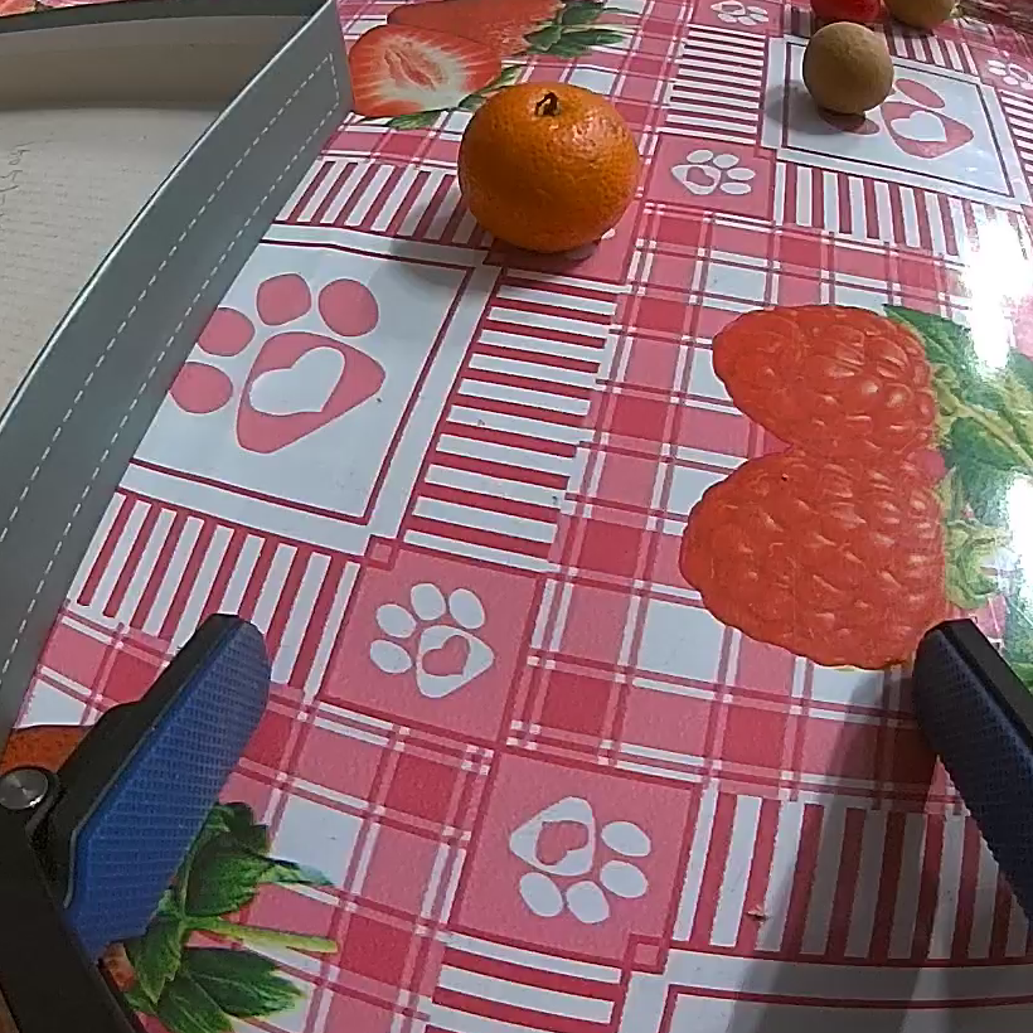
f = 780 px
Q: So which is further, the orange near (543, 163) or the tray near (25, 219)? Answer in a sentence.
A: Measured from the camera, the farther of the orange near (543, 163) and the tray near (25, 219) is the tray.
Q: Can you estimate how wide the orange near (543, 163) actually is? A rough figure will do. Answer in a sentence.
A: To grasp the orange near (543, 163), the gripper must open about 4cm.
